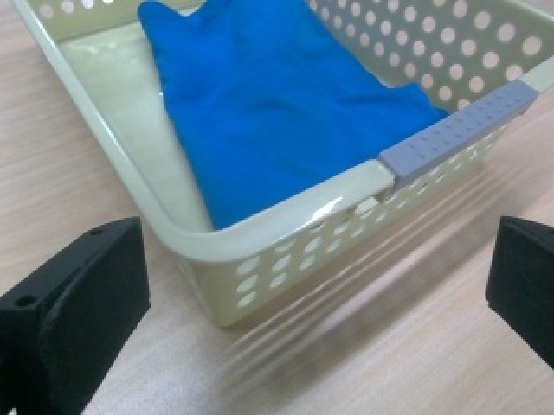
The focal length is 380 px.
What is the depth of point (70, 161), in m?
0.22
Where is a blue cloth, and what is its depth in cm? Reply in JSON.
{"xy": [284, 114], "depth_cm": 21.5}
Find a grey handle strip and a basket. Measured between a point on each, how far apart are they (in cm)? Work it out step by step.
Grey handle strip: at (418, 154), depth ~ 11.7 cm
Basket: at (485, 52), depth ~ 21.0 cm
Offset in the image plane ~ 10.1 cm
Depth offset = 21.0 - 11.7 = 9.3 cm
Total distance = sqrt(offset in the image plane**2 + depth offset**2) = sqrt(10.1**2 + 9.3**2) = 13.7 cm
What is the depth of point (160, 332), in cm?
16.2
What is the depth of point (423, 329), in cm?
17.0
